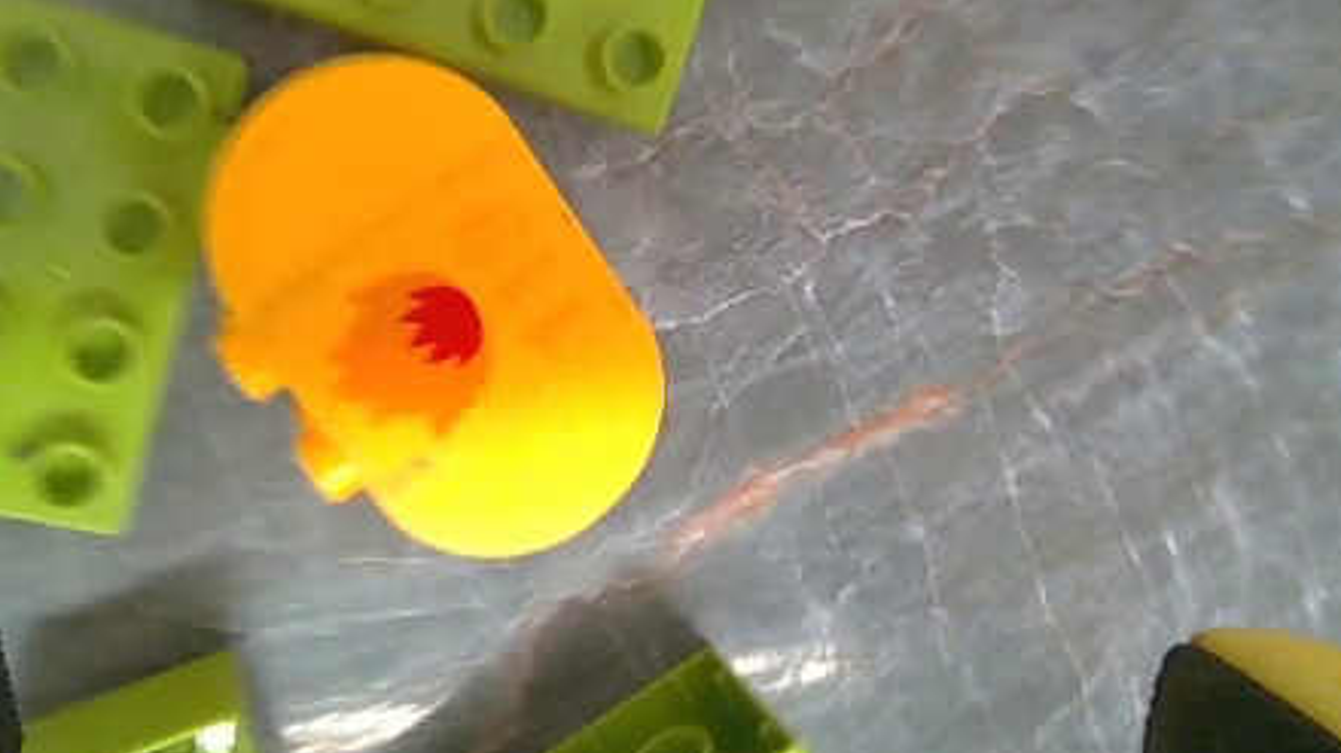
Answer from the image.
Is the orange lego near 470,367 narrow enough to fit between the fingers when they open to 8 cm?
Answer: Yes.
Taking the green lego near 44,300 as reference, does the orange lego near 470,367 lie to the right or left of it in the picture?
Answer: Right.
